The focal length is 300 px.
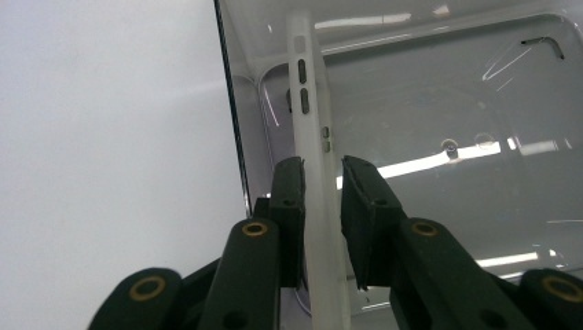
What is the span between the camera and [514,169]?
18.4 centimetres

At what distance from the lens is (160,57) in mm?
214

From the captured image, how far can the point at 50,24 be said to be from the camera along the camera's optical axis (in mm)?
224

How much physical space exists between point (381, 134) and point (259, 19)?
0.121 m

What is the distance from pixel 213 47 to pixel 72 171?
5.02 inches

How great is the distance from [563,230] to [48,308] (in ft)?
1.014

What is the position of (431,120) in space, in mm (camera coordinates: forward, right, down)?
(194, 91, -29)

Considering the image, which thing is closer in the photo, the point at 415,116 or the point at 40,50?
the point at 415,116

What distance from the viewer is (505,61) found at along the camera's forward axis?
0.660ft

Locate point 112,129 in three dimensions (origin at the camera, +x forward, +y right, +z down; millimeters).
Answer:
(202, -123, -24)

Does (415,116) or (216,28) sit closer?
(415,116)

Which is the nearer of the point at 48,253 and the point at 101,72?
the point at 48,253

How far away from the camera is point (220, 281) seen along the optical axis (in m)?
0.056

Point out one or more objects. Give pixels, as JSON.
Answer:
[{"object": "white phone", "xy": [310, 131]}]

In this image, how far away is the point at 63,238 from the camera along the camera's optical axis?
187 mm

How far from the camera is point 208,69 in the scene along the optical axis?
0.210 metres

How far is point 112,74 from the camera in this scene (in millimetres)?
212

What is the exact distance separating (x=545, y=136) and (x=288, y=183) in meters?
0.192
